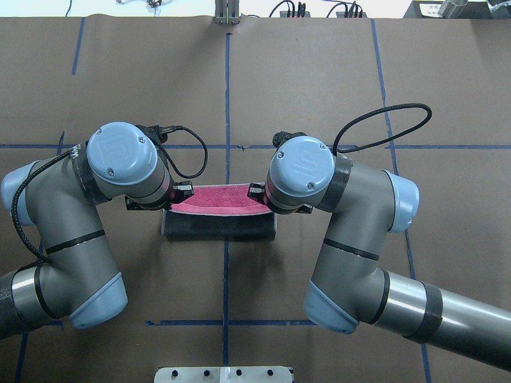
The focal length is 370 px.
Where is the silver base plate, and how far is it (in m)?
(165, 374), 0.709 m
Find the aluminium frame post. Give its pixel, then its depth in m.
(227, 11), 0.989 m
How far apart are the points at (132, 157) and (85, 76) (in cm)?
64.3
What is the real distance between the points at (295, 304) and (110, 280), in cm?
42.5
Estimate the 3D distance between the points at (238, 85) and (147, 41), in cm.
28.8
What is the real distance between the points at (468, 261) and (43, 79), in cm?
110.4
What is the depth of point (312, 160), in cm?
46.1
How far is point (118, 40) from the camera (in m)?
1.012
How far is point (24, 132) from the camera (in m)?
0.904
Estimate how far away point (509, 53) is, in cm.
99.8
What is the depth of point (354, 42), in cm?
101.7
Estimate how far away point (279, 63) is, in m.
0.983
